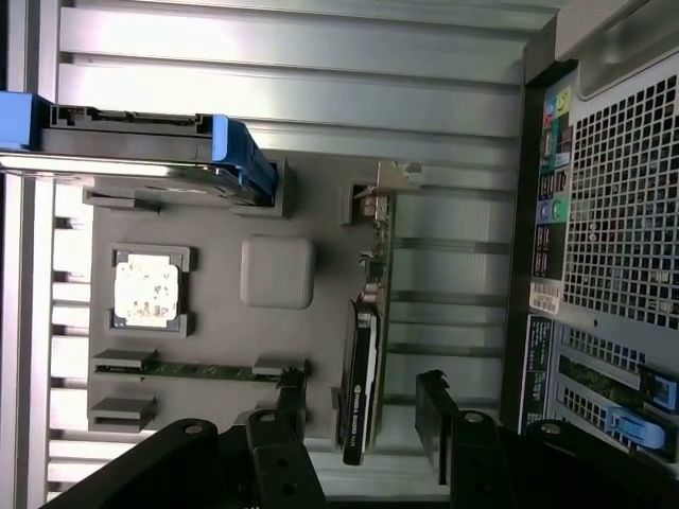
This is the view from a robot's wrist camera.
<question>What's the length of the vector from pixel [428, 364] to pixel [226, 268]?
(A) 16.5 cm
(B) 34.5 cm</question>
<answer>A</answer>
<question>Depth of pixel [226, 268] from the viewer?
(A) 55.3 cm
(B) 30.1 cm</question>
<answer>B</answer>
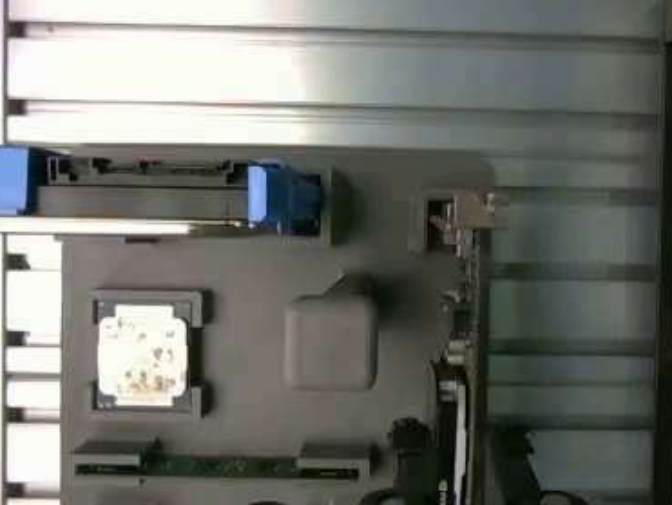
<question>What's the length of the vector from pixel [247, 89] to pixel [107, 350]?
(A) 14.7 cm
(B) 10.2 cm
(C) 7.1 cm
(D) 21.1 cm</question>
<answer>A</answer>
<question>Depth of pixel [607, 424] from the viewer?
(A) 35.9 cm
(B) 18.1 cm
(C) 25.5 cm</question>
<answer>A</answer>
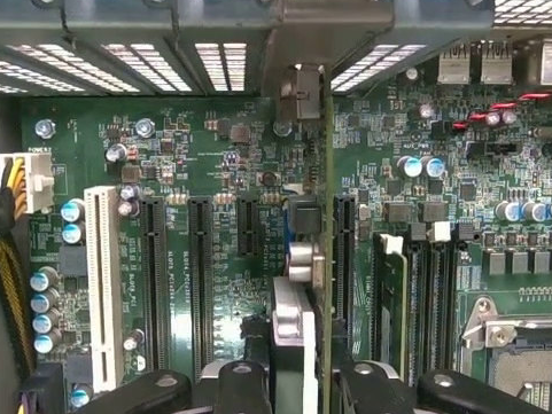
<question>What's the length of the vector from pixel [366, 249] to pixel [469, 54]?
(A) 25.4 cm
(B) 15.2 cm
(C) 9.1 cm
(D) 42.4 cm</question>
<answer>C</answer>
<question>Depth of pixel [296, 368] from the viewer?
(A) 7.4 cm
(B) 12.2 cm</question>
<answer>B</answer>
